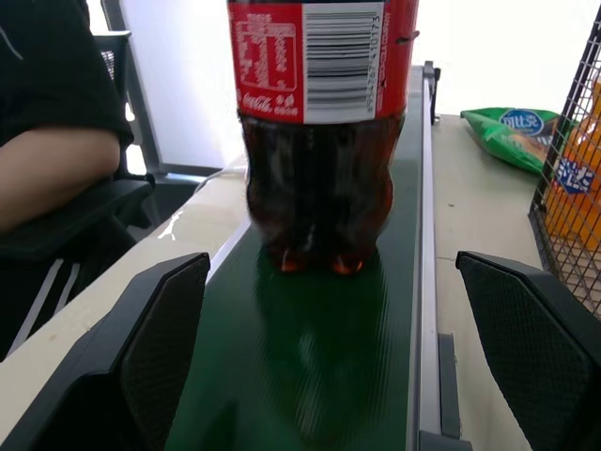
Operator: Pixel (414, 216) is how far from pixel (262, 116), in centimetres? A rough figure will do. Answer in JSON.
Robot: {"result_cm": 10}
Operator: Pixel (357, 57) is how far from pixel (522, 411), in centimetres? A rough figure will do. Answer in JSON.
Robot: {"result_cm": 10}
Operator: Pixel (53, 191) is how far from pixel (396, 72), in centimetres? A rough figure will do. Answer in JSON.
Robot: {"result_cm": 51}
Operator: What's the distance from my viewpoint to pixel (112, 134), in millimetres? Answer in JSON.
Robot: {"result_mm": 535}
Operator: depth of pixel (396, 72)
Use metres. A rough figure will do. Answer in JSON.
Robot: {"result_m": 0.12}
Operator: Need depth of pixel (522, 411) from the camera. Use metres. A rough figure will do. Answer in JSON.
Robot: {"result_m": 0.07}
